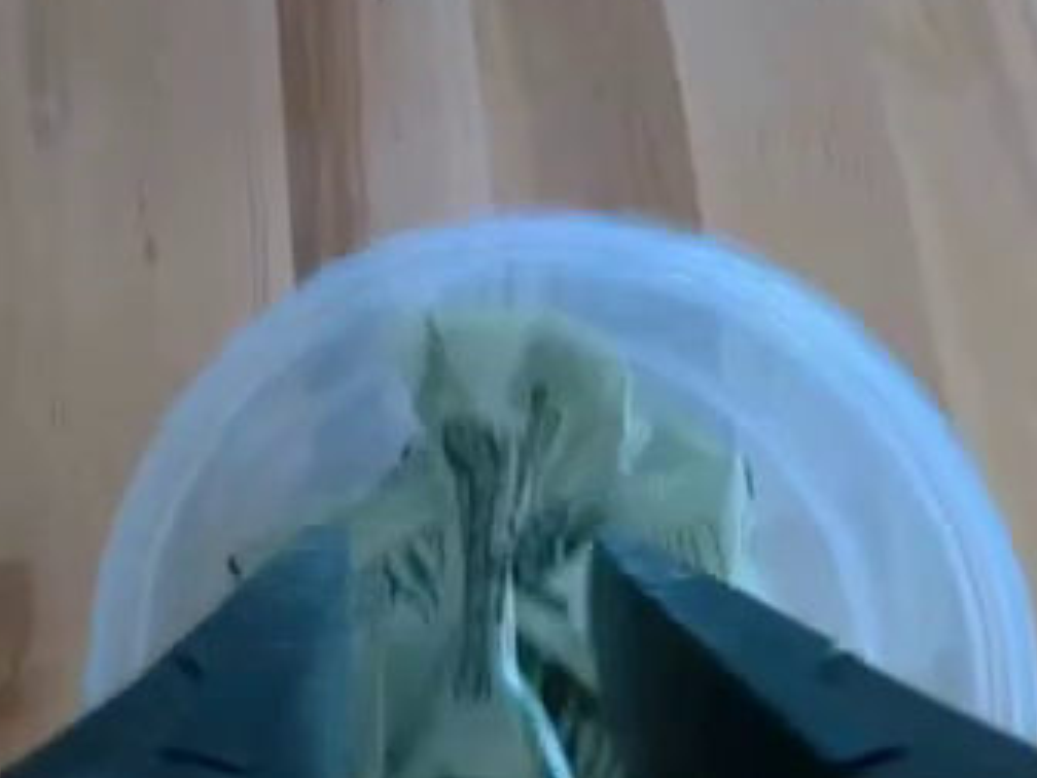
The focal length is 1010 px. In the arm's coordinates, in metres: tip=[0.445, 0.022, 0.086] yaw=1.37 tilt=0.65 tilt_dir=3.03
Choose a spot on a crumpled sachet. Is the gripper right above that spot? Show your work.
Crumpled sachet: at (483, 501)
Going straight down, the gripper lands at: (481, 579)
Gap right in the picture ≈ 0.000 m
Gap up in the picture ≈ 0.010 m
Picture right, in the arm's axes = (cos(yaw), sin(yaw)) = (cos(1.37), sin(1.37)) = (0.199, 0.980)
Picture up, in the arm's axes = (-sin(yaw), cos(yaw)) = (-0.980, 0.199)
Move = gap right · picture right + gap up · picture up = 0.000 · (0.199, 0.980) + 0.010 · (-0.980, 0.199) = (-0.010, 0.002) m
Target = tip + move = (0.445, 0.022) + (-0.010, 0.002) = (0.435, 0.024) m
Length of the move = √((-0.010)² + 0.002²) = 0.010 m
Lined up (within 0.02 m)? 0.010 < 0.02, so yes
